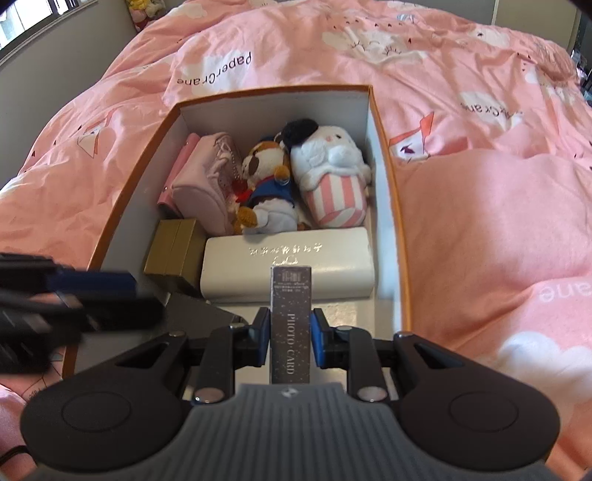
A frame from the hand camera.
Input: Next: depth of the spot at pixel (138, 67) minus depth of the spot at pixel (440, 325). Use a full sentence.
Output: The depth of the spot at pixel (138, 67) exceeds that of the spot at pixel (440, 325) by 36.5 cm.
Input: Is the spot at pixel (349, 138) at less than 12 cm from the camera? Write 1 for yes and 0 for no.
Output: 0
Input: Has the spot at pixel (269, 447) got more than 2 cm of space between it and the camera? Write 1 for yes and 0 for no.
Output: 1
